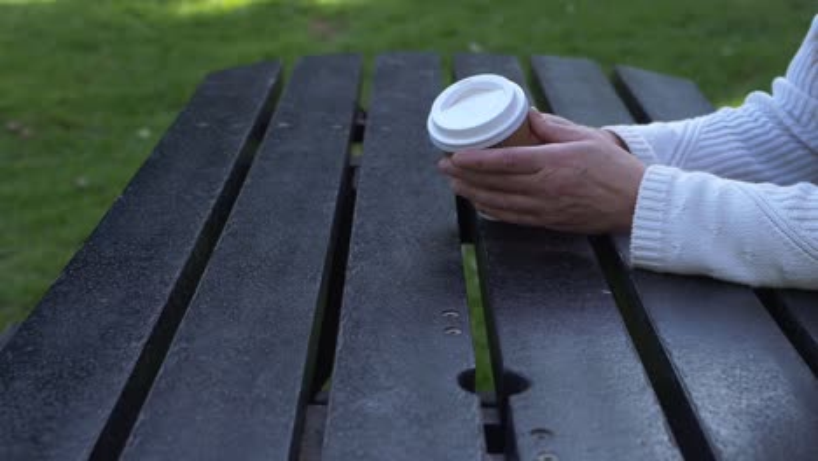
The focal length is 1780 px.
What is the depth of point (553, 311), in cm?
146.8
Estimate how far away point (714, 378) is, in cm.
137.1
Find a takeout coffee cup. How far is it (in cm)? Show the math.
Location: (479, 116)
Edges: (427, 123), (526, 110)
Size in the image = √((526 - 427)² + (123 - 110)²) = 100 px
Real size ≈ 9.0 cm
Distance = focal length · real size / size in the image = 1780 · 9.0 / 100 = 160.2 cm
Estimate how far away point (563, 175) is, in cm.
158.7
